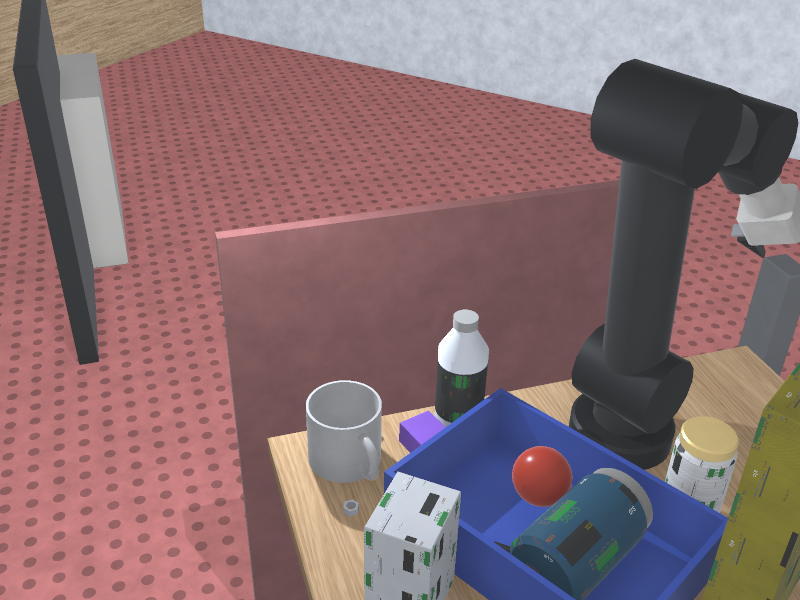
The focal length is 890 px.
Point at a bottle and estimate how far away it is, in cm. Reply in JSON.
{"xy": [461, 368], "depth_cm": 105.2}
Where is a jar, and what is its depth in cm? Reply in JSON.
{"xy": [704, 460], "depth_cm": 91.2}
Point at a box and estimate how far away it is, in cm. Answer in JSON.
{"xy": [411, 541], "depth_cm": 79.5}
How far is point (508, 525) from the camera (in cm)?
98.0
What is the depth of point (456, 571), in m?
0.922
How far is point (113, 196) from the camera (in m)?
2.722
